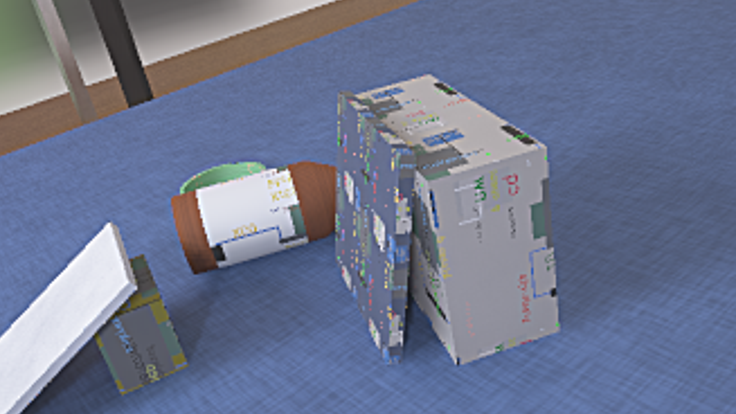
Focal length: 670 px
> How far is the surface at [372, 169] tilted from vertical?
~13 degrees
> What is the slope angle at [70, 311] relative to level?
~29 degrees
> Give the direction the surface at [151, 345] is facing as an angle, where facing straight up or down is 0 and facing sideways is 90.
~90 degrees
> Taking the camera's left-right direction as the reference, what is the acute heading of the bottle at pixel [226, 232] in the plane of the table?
~14 degrees
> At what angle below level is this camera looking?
~26 degrees
